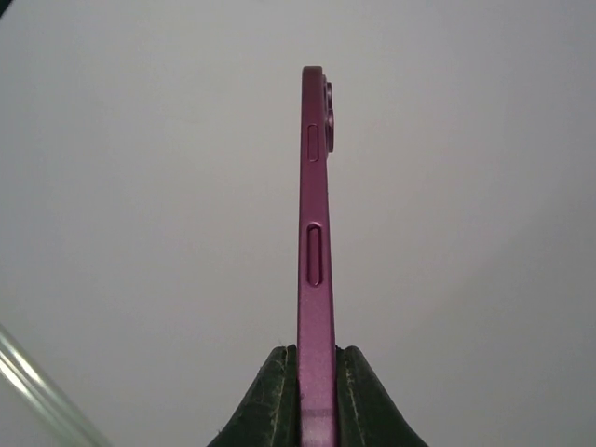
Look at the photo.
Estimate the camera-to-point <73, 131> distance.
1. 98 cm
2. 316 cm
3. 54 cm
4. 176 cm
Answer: 3.
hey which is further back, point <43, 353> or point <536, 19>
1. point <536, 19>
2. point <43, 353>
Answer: 2.
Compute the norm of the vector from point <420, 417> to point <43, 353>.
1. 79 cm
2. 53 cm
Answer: 2.
